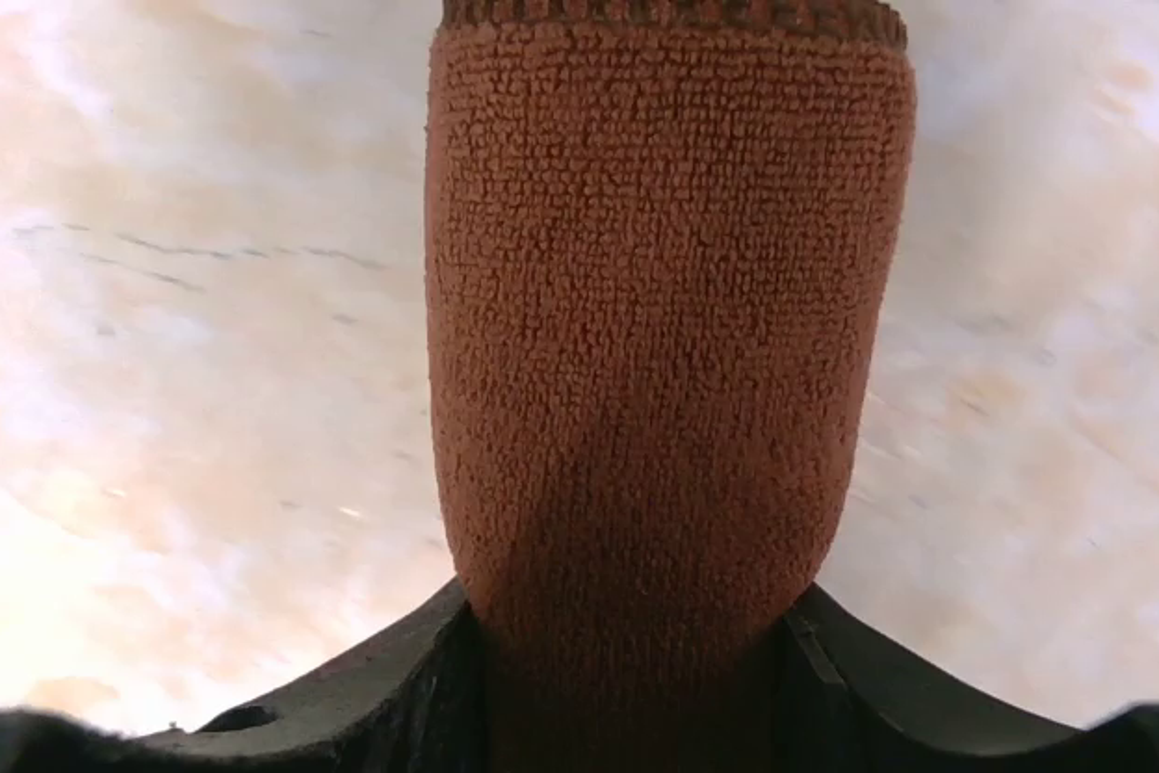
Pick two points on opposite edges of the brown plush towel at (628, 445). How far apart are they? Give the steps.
Actual size ≈ 5.3 cm
Opposite edges: (435, 445), (853, 445)
Size in pixels = 853 - 435 = 418 px
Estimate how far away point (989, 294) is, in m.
0.15
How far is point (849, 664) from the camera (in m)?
0.09
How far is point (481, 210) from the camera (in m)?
0.09
